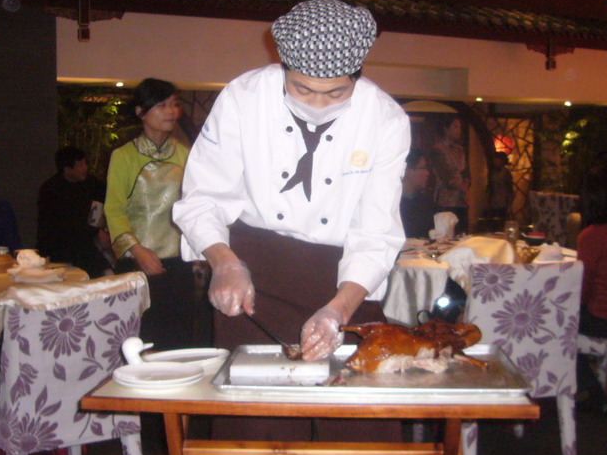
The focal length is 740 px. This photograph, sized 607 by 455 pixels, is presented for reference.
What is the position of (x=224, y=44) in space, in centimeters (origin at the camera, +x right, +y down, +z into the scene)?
(-83, -193, 789)

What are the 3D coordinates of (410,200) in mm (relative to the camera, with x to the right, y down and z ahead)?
(870, -217, 5957)

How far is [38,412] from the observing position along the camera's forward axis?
264 cm

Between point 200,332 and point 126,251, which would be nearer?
point 126,251

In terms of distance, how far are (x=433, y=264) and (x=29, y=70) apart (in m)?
4.66

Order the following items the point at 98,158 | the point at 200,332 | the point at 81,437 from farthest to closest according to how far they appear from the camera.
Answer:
the point at 98,158
the point at 200,332
the point at 81,437

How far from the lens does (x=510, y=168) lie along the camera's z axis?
1075 cm

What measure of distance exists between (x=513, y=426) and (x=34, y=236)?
4939 mm

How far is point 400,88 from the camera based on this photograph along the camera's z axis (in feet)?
30.2

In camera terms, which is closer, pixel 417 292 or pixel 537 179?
pixel 417 292

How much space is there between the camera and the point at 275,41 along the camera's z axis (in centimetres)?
176

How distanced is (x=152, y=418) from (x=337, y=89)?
318 cm

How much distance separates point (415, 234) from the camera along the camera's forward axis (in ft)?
19.3

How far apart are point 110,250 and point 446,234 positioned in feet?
9.17

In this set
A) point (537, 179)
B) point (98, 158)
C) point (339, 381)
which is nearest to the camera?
point (339, 381)

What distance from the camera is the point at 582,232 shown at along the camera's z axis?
4083mm

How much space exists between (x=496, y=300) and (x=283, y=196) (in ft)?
5.55

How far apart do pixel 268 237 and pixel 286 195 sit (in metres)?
0.12

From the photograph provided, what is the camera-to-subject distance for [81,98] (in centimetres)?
838

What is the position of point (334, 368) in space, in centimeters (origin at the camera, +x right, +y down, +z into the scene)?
(6, 29, 150)

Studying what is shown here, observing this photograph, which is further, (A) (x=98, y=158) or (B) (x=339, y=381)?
(A) (x=98, y=158)

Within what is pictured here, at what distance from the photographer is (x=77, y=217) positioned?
5.41 metres

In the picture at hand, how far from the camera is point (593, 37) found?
902 cm
